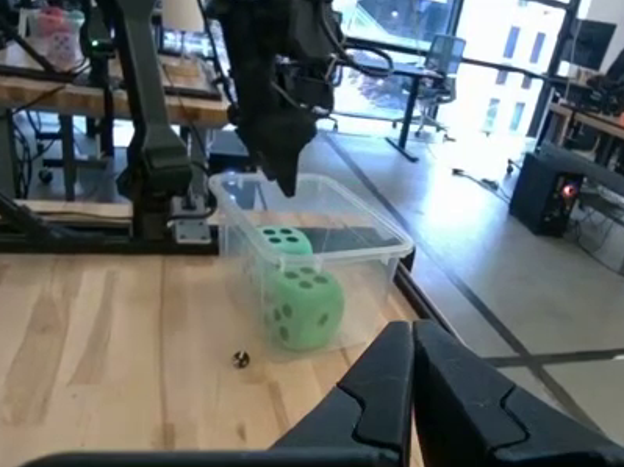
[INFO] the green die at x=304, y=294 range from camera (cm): 56
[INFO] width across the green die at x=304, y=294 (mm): 89
